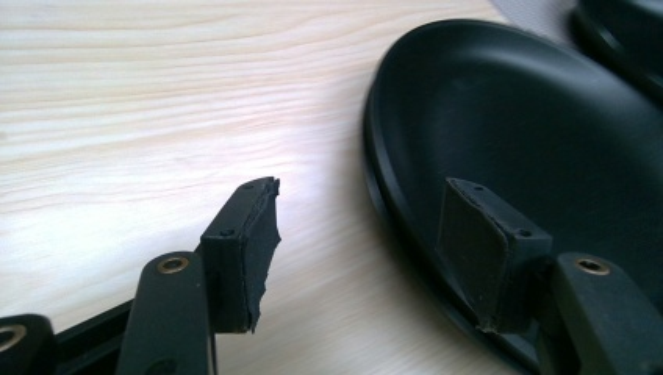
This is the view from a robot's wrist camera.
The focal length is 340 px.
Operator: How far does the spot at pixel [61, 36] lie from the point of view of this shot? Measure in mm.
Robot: 173mm.
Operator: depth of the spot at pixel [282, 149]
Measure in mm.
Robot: 174mm.
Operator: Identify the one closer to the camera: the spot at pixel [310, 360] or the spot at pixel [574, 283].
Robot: The spot at pixel [574, 283].
